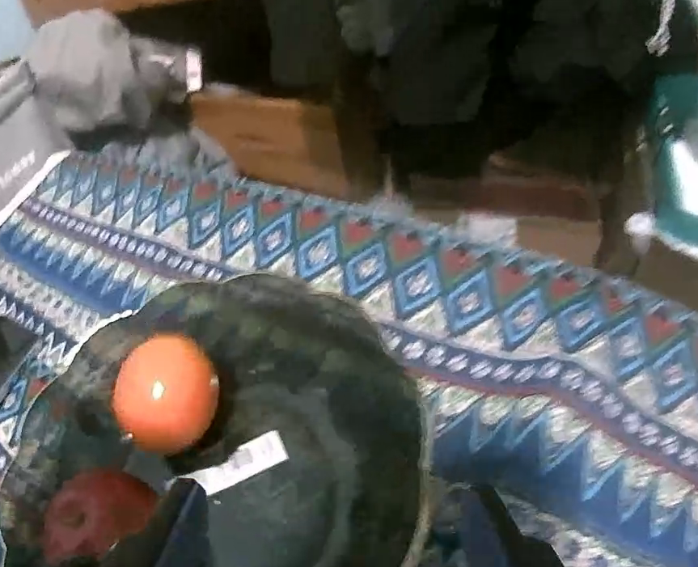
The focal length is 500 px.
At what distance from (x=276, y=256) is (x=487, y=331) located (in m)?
0.153

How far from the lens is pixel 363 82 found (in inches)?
23.70

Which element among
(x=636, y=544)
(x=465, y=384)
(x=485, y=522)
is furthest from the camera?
(x=465, y=384)

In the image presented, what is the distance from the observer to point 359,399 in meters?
0.253

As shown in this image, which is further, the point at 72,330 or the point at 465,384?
the point at 72,330

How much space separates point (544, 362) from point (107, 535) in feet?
0.759

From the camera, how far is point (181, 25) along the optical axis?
2.873 feet

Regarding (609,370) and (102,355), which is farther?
(102,355)

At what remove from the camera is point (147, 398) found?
0.251 meters

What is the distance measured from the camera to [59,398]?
29.1 centimetres

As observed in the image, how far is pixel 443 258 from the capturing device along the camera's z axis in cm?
31.4

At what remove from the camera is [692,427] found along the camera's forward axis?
21.9cm

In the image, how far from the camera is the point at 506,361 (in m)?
0.262

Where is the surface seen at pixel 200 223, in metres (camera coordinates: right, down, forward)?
(-0.118, -0.050, 0.386)

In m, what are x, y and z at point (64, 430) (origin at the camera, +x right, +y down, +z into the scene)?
(-0.194, 0.094, 0.289)

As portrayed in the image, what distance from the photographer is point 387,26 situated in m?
0.474

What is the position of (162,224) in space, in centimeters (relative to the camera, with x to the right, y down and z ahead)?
(-15.1, -5.2, 39.0)

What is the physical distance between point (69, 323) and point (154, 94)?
1.771ft

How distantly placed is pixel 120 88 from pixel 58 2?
39.0 cm

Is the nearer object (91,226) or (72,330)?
(72,330)

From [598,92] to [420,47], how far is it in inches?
8.10

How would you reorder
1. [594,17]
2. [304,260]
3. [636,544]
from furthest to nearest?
[594,17] > [304,260] > [636,544]

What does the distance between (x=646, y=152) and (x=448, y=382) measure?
373 millimetres
